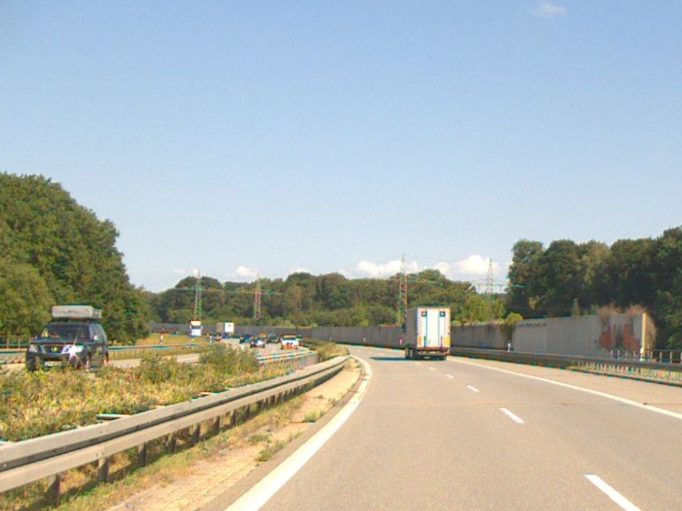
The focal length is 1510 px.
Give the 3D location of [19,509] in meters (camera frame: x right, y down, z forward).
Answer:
(-2.58, 1.96, 12.40)

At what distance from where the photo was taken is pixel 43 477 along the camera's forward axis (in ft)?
36.8

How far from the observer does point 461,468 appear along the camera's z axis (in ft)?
60.3

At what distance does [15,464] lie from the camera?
1068 centimetres

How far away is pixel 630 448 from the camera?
72.5ft

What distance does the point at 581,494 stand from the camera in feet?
49.9

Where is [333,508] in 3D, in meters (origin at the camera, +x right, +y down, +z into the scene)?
(-0.07, 2.25, 14.05)

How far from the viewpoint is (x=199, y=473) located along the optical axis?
17.9 meters

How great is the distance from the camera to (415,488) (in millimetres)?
15833

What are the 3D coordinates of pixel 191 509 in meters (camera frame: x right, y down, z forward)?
(-1.38, 2.25, 14.09)

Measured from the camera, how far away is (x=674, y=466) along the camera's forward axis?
1887 cm

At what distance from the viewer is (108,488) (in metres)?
14.2
